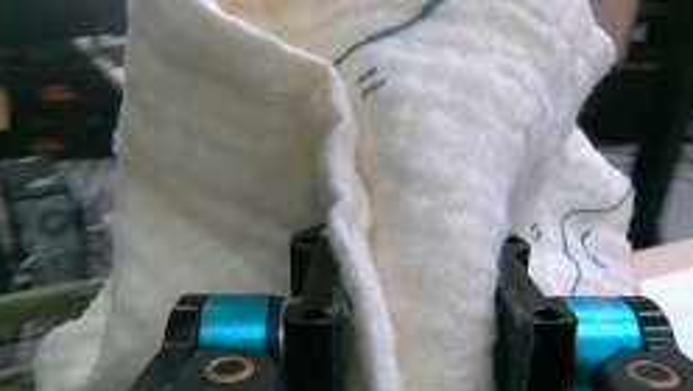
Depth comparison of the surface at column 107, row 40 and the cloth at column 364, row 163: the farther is the surface at column 107, row 40.
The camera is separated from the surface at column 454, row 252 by 93 mm.
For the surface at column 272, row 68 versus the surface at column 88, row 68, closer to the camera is the surface at column 272, row 68.
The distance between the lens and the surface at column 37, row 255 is 1550 mm.
